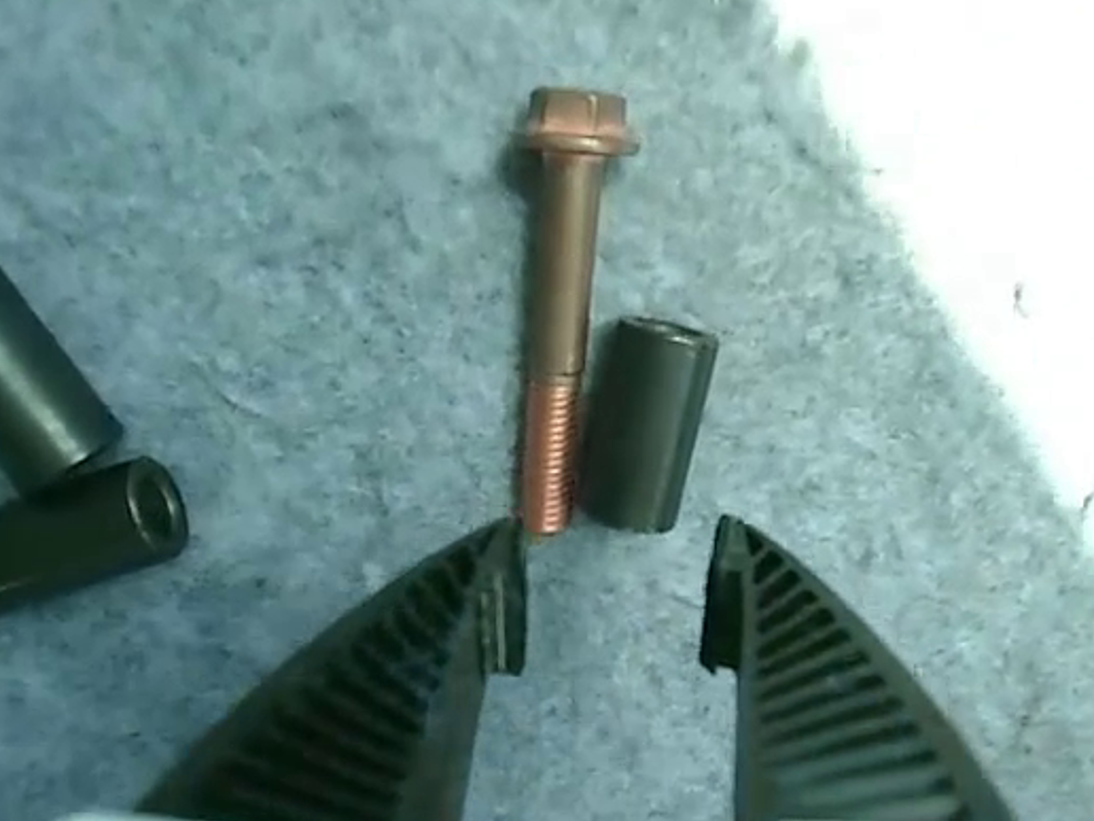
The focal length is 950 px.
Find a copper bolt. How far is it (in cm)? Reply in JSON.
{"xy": [558, 308], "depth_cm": 15.9}
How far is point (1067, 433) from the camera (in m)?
0.18
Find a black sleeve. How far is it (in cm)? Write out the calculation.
Position in the image: (649, 418)
Edge pixels: (615, 529), (666, 323)
Size in the image = sqrt((666 - 615)^2 + (529 - 323)^2) = 212 px
Real size: about 3.6 cm
Distance = focal length * real size / size in the image = 950 * 3.6 / 212 = 16.1 cm
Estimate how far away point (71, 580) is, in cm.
15.7
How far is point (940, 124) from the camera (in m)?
0.17
